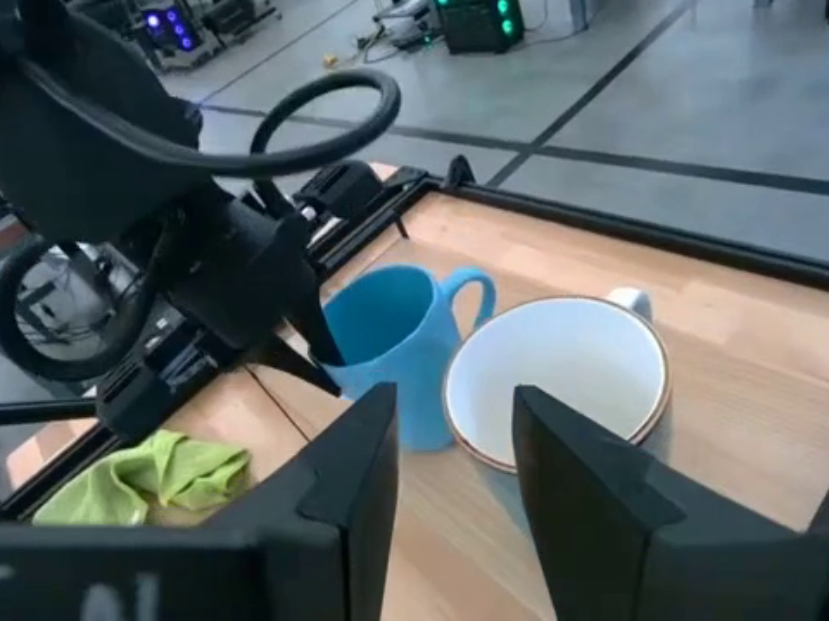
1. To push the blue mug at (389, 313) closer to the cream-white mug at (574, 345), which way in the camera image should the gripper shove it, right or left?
Right
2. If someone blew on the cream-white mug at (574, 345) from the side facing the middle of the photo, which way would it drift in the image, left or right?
Right
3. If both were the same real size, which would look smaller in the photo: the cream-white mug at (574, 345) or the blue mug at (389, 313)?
The blue mug
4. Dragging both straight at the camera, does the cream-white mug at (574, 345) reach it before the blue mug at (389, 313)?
Yes
